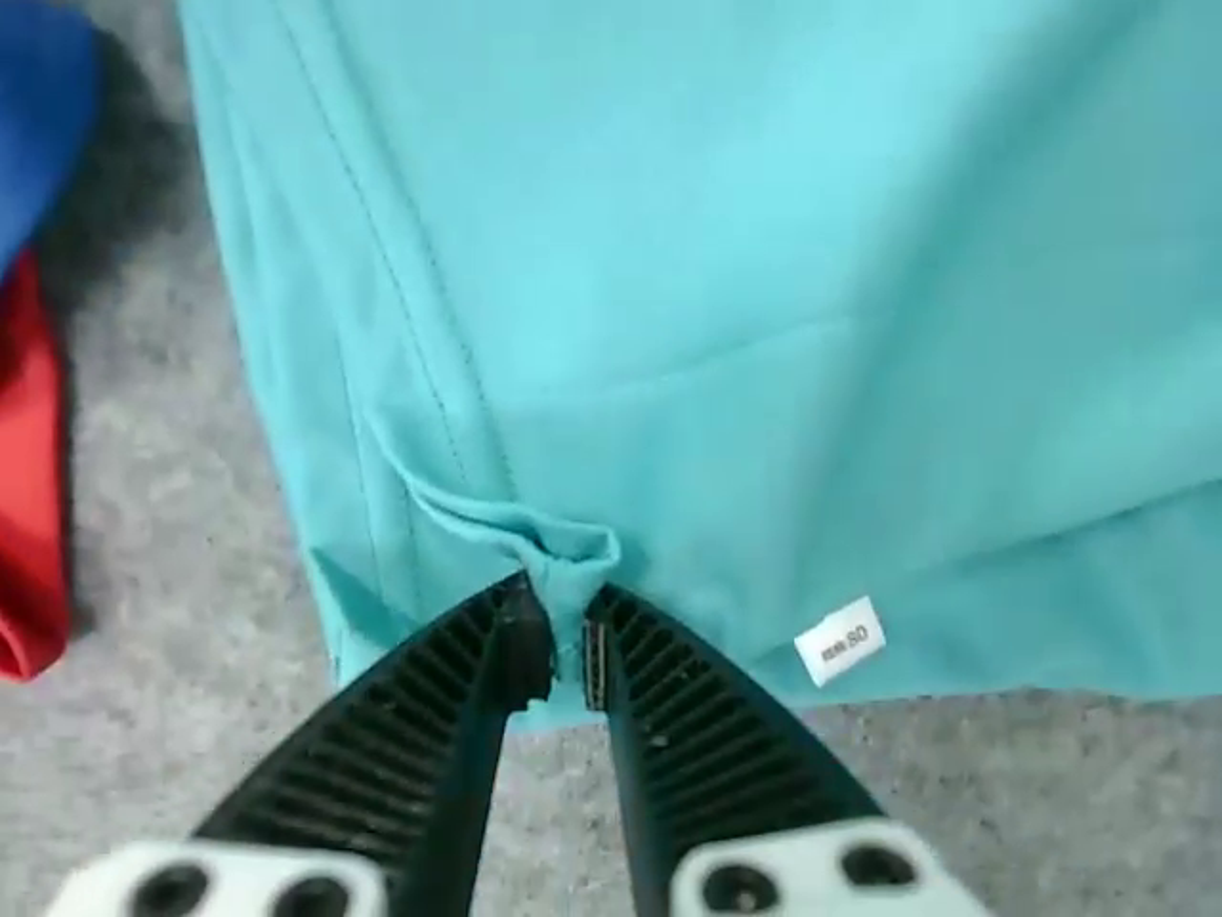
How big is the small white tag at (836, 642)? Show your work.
Real span ≈ 1.5 cm
Edge pixels: (804, 662), (878, 618)
Span in pixels = √((878 − 804)² + (662 − 618)²) = 86 px
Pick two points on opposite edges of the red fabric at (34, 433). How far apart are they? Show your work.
Real span ≈ 7.0 cm
Edge pixels: (34, 270), (34, 675)
Span in pixels = 675 − 270 = 405 px
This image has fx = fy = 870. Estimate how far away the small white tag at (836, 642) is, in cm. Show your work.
Depth = focal length × real span / span in pixels = 870 × 1.5 / 86 = 15.2 cm
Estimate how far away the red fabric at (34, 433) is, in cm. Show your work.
Depth = focal length × real span / span in pixels = 870 × 7.0 / 405 = 15.0 cm
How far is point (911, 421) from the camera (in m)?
0.14
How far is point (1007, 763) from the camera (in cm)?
17.3
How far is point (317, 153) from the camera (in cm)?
13.3
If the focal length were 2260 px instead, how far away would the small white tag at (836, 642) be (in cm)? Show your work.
Depth = focal length × real span / span in pixels = 2260 × 1.5 / 86 = 39.4 cm
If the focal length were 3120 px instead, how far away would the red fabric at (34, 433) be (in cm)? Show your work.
Depth = focal length × real span / span in pixels = 3120 × 7.0 / 405 = 53.9 cm
